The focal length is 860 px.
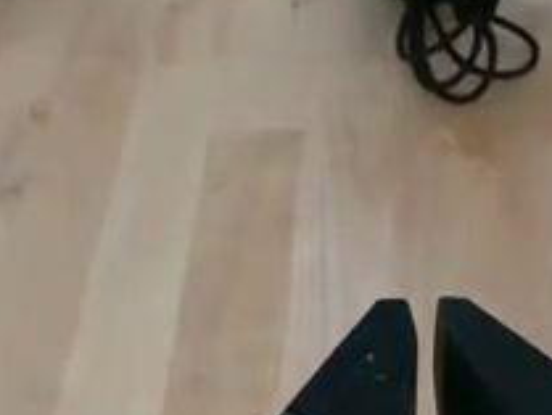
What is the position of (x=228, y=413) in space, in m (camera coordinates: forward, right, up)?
(0.350, -0.019, -0.083)

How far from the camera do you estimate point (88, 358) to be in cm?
37.7

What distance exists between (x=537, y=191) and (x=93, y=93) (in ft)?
0.794

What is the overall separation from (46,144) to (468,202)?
0.221 meters

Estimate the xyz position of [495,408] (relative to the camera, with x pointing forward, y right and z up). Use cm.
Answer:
(7.4, 1.9, -1.8)

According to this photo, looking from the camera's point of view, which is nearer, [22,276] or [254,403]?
[254,403]

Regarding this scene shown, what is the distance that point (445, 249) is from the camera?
37.5cm

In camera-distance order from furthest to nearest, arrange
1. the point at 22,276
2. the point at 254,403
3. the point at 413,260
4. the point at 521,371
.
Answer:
the point at 22,276 > the point at 413,260 > the point at 254,403 > the point at 521,371

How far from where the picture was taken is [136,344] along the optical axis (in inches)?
14.84

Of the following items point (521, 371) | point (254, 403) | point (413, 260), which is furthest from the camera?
point (413, 260)

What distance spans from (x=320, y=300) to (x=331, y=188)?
0.060m

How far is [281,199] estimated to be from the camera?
40.8 centimetres

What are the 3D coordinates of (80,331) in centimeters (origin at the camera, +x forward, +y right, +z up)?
(38.6, -8.5, -5.5)

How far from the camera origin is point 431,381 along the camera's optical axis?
0.321 meters

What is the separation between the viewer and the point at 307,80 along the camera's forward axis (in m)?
0.450

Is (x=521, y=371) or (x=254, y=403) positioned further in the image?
(x=254, y=403)

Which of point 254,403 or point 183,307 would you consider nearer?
point 254,403

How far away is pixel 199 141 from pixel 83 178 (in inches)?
2.40

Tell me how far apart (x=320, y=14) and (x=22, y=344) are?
23.5 centimetres

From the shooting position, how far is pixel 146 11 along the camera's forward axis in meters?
0.505

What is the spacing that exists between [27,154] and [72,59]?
69 millimetres

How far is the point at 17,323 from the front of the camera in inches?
15.56

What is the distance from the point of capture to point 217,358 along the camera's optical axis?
366 millimetres
